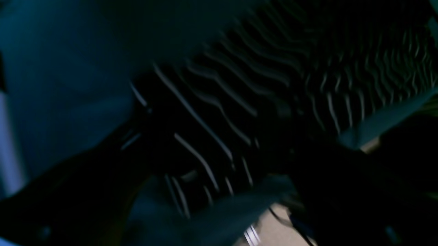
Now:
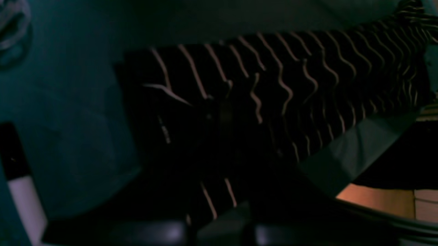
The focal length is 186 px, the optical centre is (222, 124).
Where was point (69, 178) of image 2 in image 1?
[36, 102]
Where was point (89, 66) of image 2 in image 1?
[67, 16]
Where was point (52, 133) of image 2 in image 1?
[28, 64]
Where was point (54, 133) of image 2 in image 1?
[29, 64]
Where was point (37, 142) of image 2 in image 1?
[14, 70]
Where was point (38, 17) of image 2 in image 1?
out of view
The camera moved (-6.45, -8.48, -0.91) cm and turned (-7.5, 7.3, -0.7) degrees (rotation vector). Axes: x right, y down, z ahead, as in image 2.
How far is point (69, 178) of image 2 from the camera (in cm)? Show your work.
In image 1: (36, 102)
Lens distortion: small
Without the rotation = (36, 102) rotated by (7.5, -7.3, 0.7) degrees = (-25, 68)
Parallax in y = 68 - 178 = -110 px
Pixels from centre = 68 - 124 = -56 px
Depth = (focal length · move down - pixels from centre · move ahead) / parallax = (186 · (-8.48) - (-56) · (-0.91)) / (-110) = (-1577.28 - 50.96) / (-110) = -1628.24 / (-110) = 14.8 cm
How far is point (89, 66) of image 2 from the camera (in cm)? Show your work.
In image 1: (67, 16)
Lens distortion: small
Without the rotation = (67, 16) rotated by (7.5, -7.3, 0.7) degrees = (4, -41)
Parallax in y = -41 - 66 = -107 px
Pixels from centre = -41 - 124 = -165 px
Depth = (focal length · move down - pixels from centre · move ahead) / parallax = (186 · (-8.48) - (-165) · (-0.91)) / (-107) = (-1577.28 - 150.15) / (-107) = -1727.43 / (-107) = 16.1 cm
